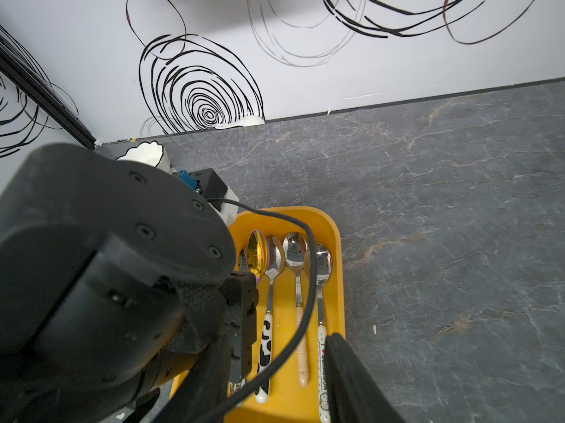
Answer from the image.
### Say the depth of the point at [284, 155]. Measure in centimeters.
around 46.6 cm

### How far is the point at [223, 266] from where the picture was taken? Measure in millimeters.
around 85 mm

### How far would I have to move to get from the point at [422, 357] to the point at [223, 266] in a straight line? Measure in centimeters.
around 25.9 cm

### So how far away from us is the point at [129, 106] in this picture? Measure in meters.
around 0.628 m

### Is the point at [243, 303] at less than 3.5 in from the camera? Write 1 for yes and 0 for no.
0

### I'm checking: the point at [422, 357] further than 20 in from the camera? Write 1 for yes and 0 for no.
0

